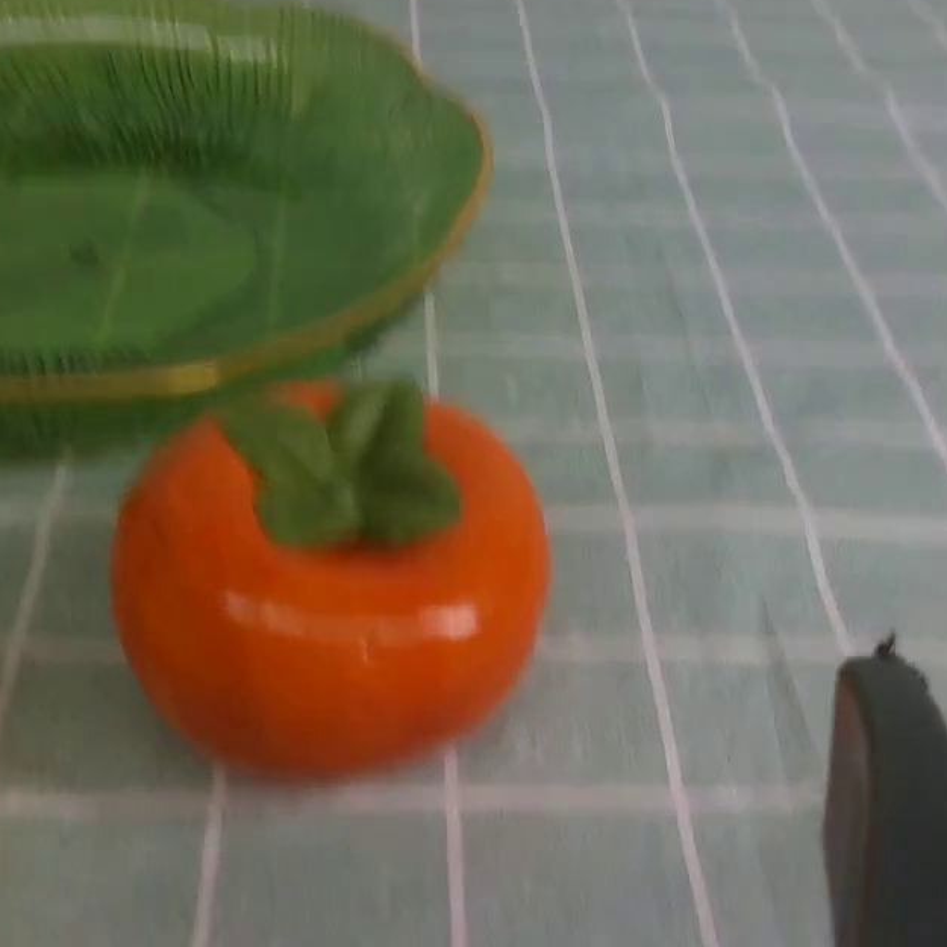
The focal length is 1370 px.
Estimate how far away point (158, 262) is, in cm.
43.1
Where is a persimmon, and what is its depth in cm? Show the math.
Position in the image: (332, 547)
Opposite edges: (112, 580), (549, 580)
Apparent size = 549 − 112 = 437 px
Actual size ≈ 8.5 cm
Distance from the camera = focal length × actual size / apparent size = 1370 × 8.5 / 437 = 26.6 cm
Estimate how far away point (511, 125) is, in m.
0.524
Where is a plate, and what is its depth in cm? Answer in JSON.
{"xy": [37, 206], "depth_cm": 45.3}
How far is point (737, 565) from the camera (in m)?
0.344
